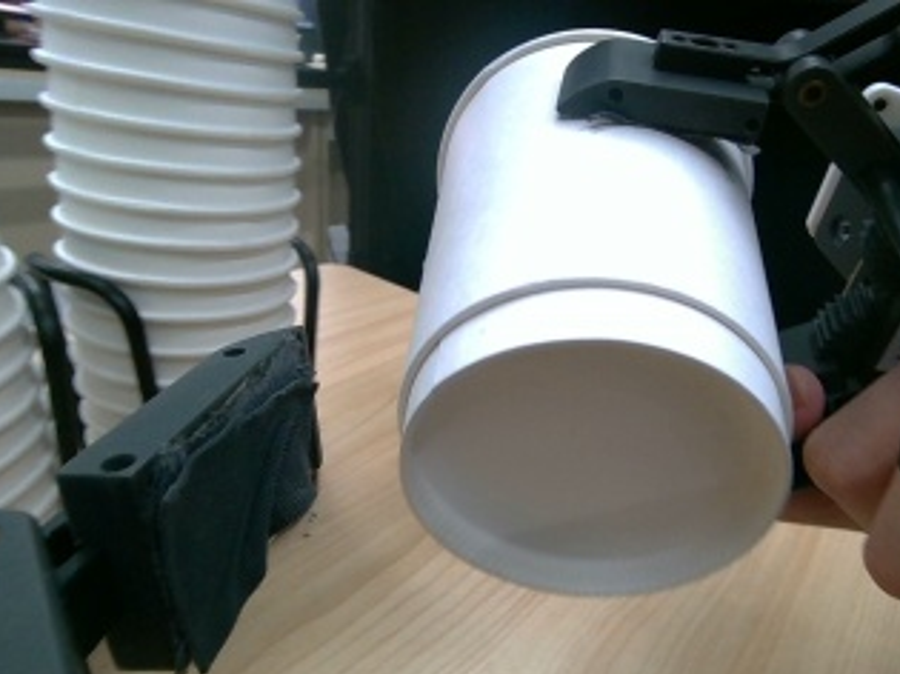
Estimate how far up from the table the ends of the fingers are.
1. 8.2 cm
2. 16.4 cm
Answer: 2
